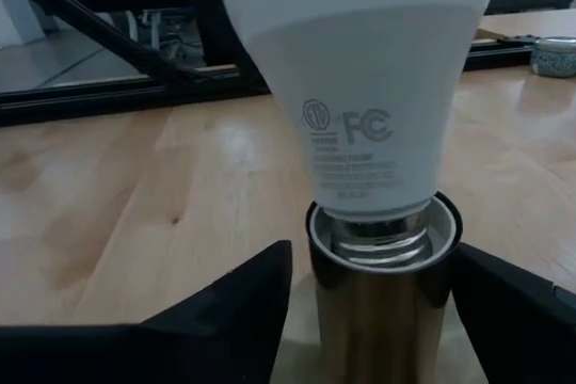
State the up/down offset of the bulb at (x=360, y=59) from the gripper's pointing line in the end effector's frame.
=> 56 mm up
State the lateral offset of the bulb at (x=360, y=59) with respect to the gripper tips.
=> 6 mm to the left
